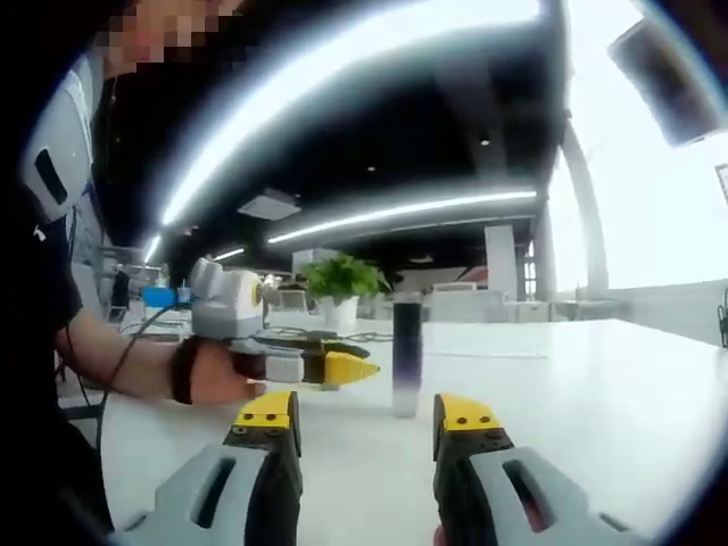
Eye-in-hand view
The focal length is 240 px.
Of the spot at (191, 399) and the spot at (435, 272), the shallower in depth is the spot at (191, 399).
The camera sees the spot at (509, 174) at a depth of 290 centimetres.
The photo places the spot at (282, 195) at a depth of 348 centimetres.
